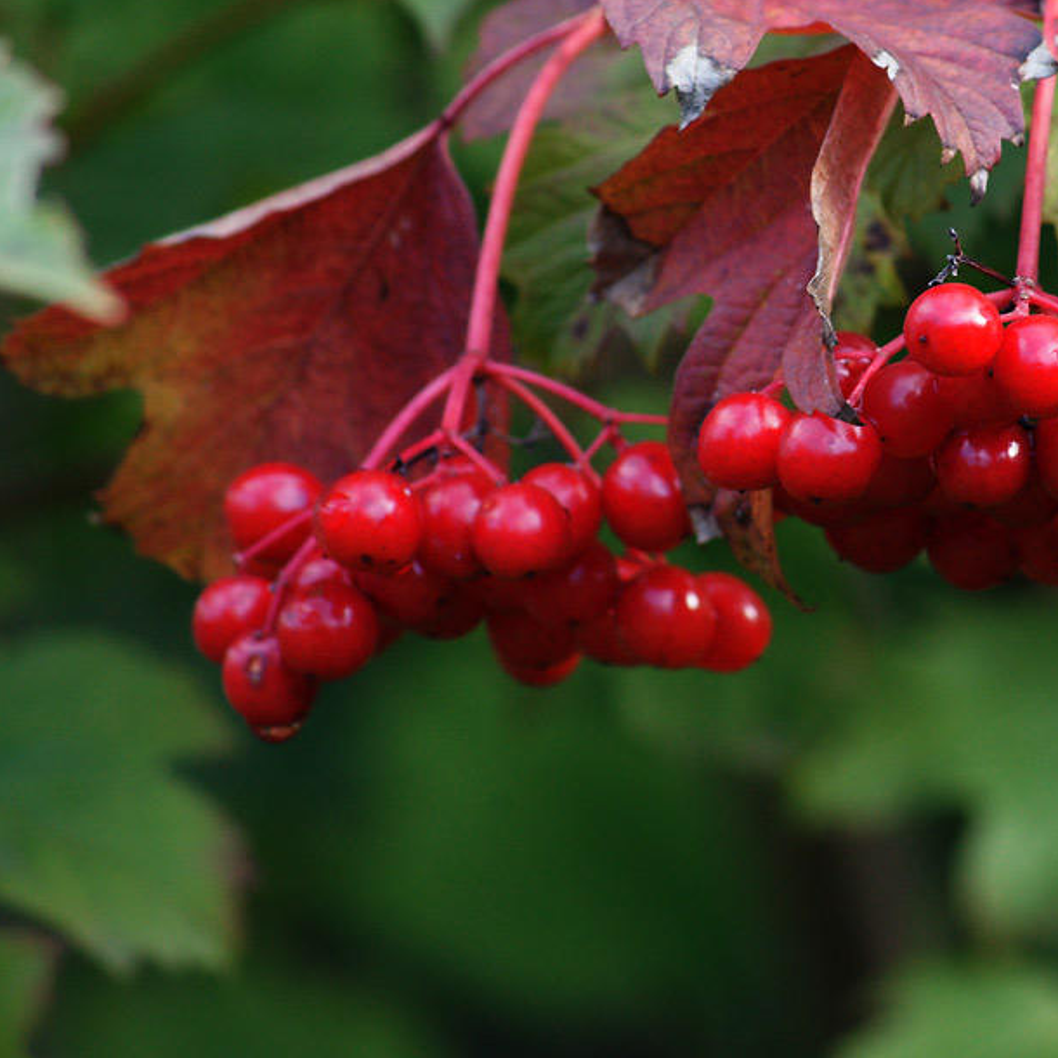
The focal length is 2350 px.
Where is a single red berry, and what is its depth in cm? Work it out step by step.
Pixel: (451, 517)
Opposite edges: (444, 576), (460, 458)
Span in pixels = √((460 - 444)² + (576 - 458)²) = 119 px
True span ≈ 1.2 cm
Depth = focal length · true span / span in pixels = 2350 · 1.2 / 119 = 23.7 cm
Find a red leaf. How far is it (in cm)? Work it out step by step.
Pixel: (753, 228)
Opposite edges: (691, 495), (798, 61)
Span in pixels = √((798 - 691)² + (495 - 61)²) = 447 px
True span ≈ 4.4 cm
Depth = focal length · true span / span in pixels = 2350 · 4.4 / 447 = 23.1 cm
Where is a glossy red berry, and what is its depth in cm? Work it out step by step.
Pixel: (644, 498)
Opposite edges: (632, 443), (656, 552)
Span in pixels = √((656 - 632)² + (552 - 443)²) = 112 px
True span ≈ 1.1 cm
Depth = focal length · true span / span in pixels = 2350 · 1.1 / 112 = 23.1 cm
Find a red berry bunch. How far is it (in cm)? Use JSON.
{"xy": [1008, 448], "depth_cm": 21.4}
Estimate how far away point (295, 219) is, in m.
0.258
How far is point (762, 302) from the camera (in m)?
0.231
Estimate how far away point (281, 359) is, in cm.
26.2
